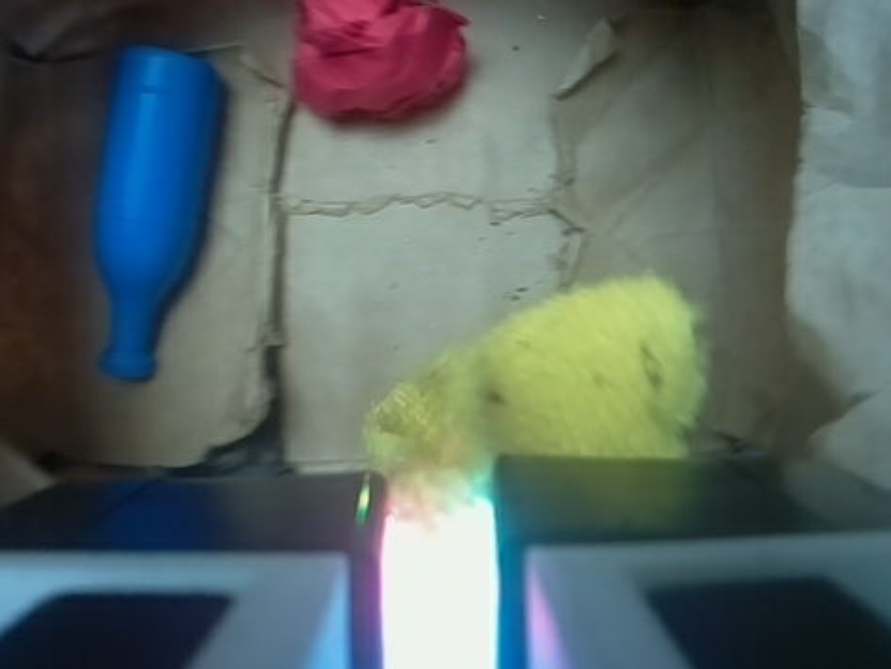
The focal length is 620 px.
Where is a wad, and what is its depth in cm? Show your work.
Pixel: (370, 21)
Edges: (298, 23), (466, 23)
Apparent size = 466 - 298 = 168 px
Physical size ~ 5.1 cm
Depth = focal length * physical size / apparent size = 620 * 5.1 / 168 = 18.8 cm
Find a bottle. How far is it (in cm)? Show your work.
Pixel: (153, 200)
Edges: (118, 379), (176, 53)
Apparent size = sqrt((176 - 118)**2 + (379 - 53)**2) = 331 px
Physical size ~ 11.5 cm
Depth = focal length * physical size / apparent size = 620 * 11.5 / 331 = 21.5 cm
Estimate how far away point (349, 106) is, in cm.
19.9
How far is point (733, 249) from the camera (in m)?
0.199
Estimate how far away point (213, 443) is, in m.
0.214
